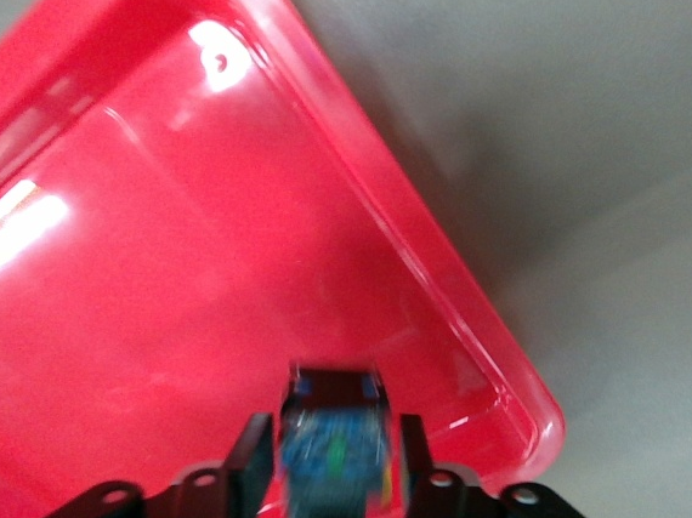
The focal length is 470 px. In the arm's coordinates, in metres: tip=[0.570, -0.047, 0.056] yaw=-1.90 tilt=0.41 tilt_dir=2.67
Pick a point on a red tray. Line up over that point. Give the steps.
Red tray: pixel (199, 221)
Where the gripper would land: (334, 440)
Error right in the image ≈ -0.063 m
Error up in the image ≈ 0.054 m
Image right, in the arm's axes = (cos(yaw), sin(yaw)) = (cos(-1.90), sin(-1.90)) = (-0.323, -0.946)
Image up, in the arm's axes = (-sin(yaw), cos(yaw)) = (0.946, -0.323)
Move = error right × image right + error up × image up = -0.063 × (-0.323, -0.946) + 0.054 × (0.946, -0.323) = (0.071, 0.042) m
New position = tip + move = (0.570, -0.047) + (0.071, 0.042) = (0.641, -0.005) m
Distance to move = √(0.071² + 0.042²) = 0.082 m
Already lined up (within 0.02 m)? 0.082 ≥ 0.02, so no
